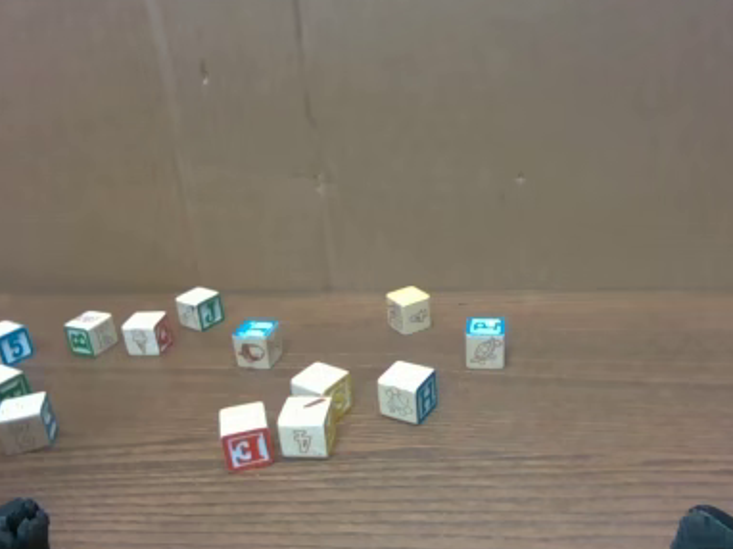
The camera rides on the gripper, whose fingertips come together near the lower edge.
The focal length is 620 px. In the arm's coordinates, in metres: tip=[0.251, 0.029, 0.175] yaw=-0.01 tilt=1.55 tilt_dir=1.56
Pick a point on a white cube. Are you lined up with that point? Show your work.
White cube: pixel (256, 336)
Spot straight below the gripper: below the picture
Offset right in the picture ≈ -0.112 m
Offset up in the picture ≈ 0.371 m
Picture right, in the arm's axes = (cos(yaw), sin(yaw)) = (cos(-0.01), sin(-0.01)) = (1.000, -0.010)
Picture up, in the arm's axes = (-sin(yaw), cos(yaw)) = (0.010, 1.000)
Move = offset right × picture right + offset up × picture up = -0.112 × (1.000, -0.010) + 0.371 × (0.010, 1.000) = (-0.108, 0.372) m
New position = tip + move = (0.251, 0.029) + (-0.108, 0.372) = (0.143, 0.401) m
Distance to move = √((-0.108)² + 0.372²) = 0.387 m
Lined up (within 0.02 m)? 0.387 ≥ 0.02, so no
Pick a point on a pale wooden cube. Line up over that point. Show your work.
Pale wooden cube: pixel (409, 379)
Spot straight below the gripper: below the picture
Offset right in the picture ≈ 0.009 m
Offset up in the picture ≈ 0.298 m
Picture right, in the arm's axes = (cos(yaw), sin(yaw)) = (cos(-0.01), sin(-0.01)) = (1.000, -0.010)
Picture up, in the arm's axes = (-sin(yaw), cos(yaw)) = (0.010, 1.000)
Move = offset right × picture right + offset up × picture up = 0.009 × (1.000, -0.010) + 0.298 × (0.010, 1.000) = (0.012, 0.298) m
New position = tip + move = (0.251, 0.029) + (0.012, 0.298) = (0.263, 0.327) m
Distance to move = √(0.012² + 0.298²) = 0.298 m
Lined up to begin with (within 0.02 m)? 0.298 ≥ 0.02, so no
